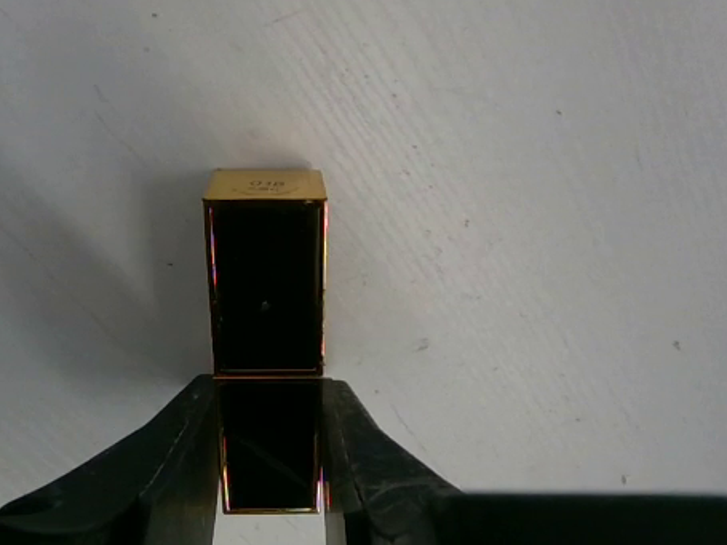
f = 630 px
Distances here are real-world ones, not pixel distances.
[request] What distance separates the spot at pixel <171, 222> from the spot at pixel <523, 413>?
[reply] 11.1 cm.
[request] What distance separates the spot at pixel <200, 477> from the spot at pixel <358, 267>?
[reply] 6.4 cm.
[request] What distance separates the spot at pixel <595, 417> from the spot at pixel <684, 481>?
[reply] 4.9 cm.
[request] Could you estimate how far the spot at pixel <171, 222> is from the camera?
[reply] 13.5 cm.
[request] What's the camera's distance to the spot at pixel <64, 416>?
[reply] 14.5 cm.
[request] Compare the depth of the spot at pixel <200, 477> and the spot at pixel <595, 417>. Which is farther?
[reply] The spot at pixel <595, 417>.
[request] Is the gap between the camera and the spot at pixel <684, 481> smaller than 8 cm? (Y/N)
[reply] N.
